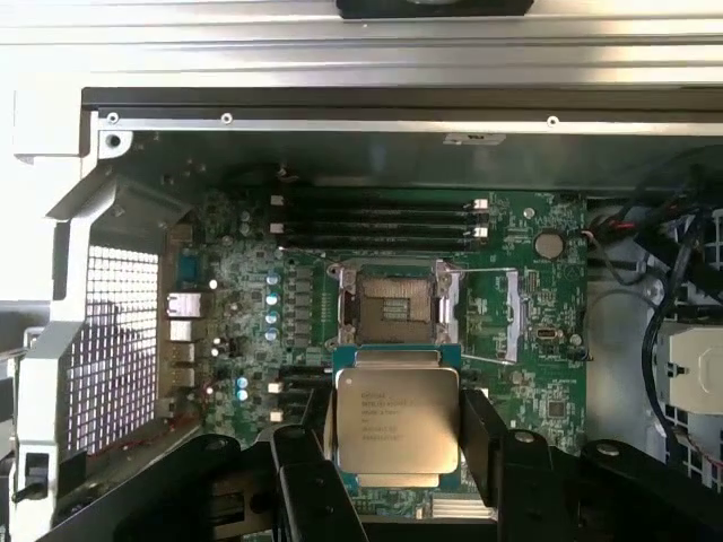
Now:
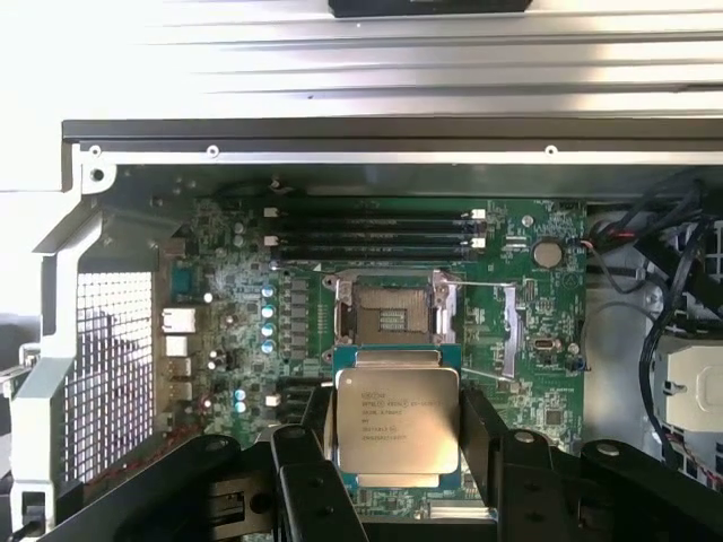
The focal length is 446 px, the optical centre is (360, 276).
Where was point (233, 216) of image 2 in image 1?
[240, 205]
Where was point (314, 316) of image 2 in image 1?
[318, 305]
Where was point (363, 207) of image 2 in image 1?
[367, 197]
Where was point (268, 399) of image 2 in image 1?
[270, 386]
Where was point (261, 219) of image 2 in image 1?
[267, 207]
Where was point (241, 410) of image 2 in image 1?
[242, 398]
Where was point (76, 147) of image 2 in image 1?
[94, 114]
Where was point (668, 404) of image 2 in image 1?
[671, 386]
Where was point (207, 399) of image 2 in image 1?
[209, 386]
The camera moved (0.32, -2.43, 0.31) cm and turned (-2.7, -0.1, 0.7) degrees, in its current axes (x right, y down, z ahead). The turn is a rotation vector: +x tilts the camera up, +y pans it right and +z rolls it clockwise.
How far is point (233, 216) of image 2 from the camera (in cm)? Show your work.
Match in image 1: (240, 205)
Lens distortion: small
Without the rotation = (240, 205) rotated by (2.7, 0.1, -0.7) degrees = (239, 185)
Shift in y = 185 - 216 = -31 px
Pixels from centre = 185 - 276 = -91 px
Depth = (focal length * move down - pixels from centre * move ahead) / shift = (446 * (-2.43) - (-91) * 0.31) / (-31) = (-1083.78 - (-28.21)) / (-31) = -1055.57 / (-31) = 34.1 cm
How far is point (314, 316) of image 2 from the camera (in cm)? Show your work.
Match in image 1: (318, 305)
Lens distortion: small
Without the rotation = (318, 305) rotated by (2.7, 0.1, -0.7) degrees = (319, 284)
Shift in y = 284 - 316 = -32 px
Pixels from centre = 284 - 276 = 8 px
Depth = (focal length * move down - pixels from centre * move ahead) / shift = (446 * (-2.43) - 8 * 0.31) / (-32) = (-1083.78 - 2.48) / (-32) = -1086.26 / (-32) = 33.9 cm
